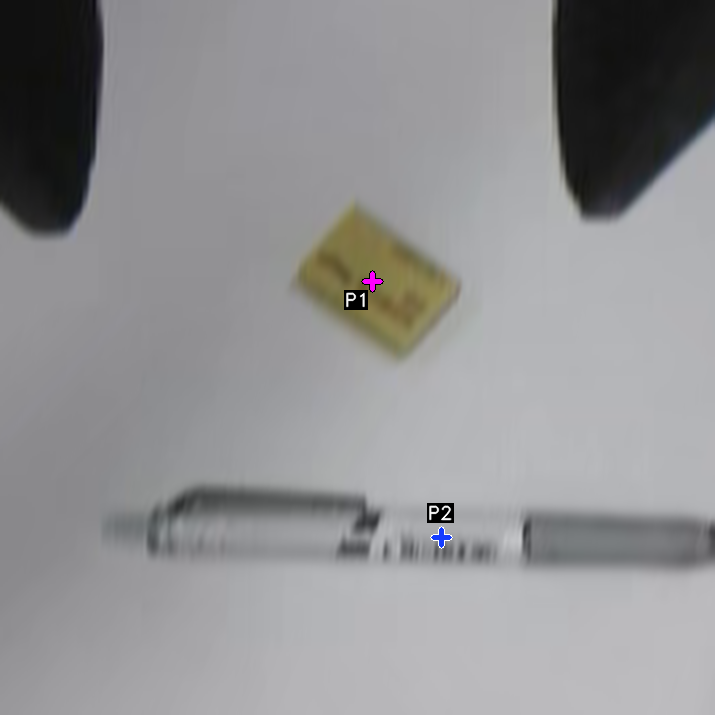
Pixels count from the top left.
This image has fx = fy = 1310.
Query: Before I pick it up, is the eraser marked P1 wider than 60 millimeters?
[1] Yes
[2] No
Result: [2]
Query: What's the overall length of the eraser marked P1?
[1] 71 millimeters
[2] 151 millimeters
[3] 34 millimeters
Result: [3]
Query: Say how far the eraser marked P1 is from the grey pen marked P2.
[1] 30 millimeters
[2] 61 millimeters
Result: [2]
